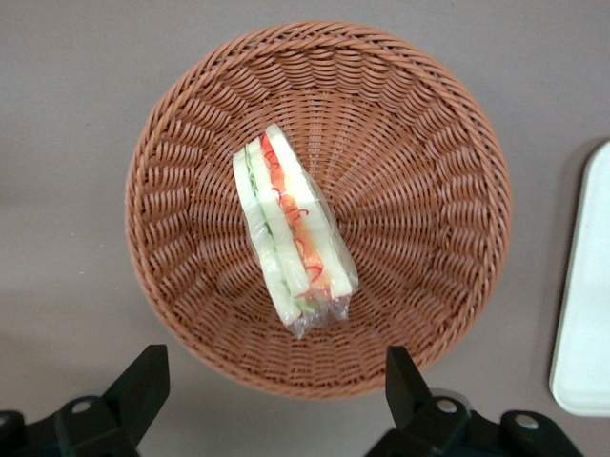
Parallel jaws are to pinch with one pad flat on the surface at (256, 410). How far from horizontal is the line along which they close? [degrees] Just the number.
90
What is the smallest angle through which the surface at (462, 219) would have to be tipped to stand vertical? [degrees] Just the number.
29
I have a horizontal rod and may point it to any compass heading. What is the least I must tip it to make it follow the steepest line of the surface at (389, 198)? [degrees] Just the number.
5
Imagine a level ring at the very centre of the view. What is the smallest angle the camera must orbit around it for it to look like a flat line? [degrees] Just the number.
77
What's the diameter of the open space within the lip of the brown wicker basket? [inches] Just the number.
10.7
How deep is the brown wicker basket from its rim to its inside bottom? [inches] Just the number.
1.8
